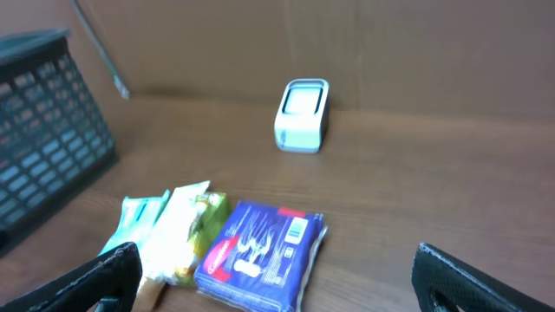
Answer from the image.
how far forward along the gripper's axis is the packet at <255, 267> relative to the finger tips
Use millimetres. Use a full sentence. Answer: The forward offset of the packet at <255, 267> from the gripper's fingertips along the approach axis is 161 millimetres.
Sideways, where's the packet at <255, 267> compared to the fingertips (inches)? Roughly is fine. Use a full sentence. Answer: I need to move sideways to line up with the packet at <255, 267>, and the move is 1 inch to the left.
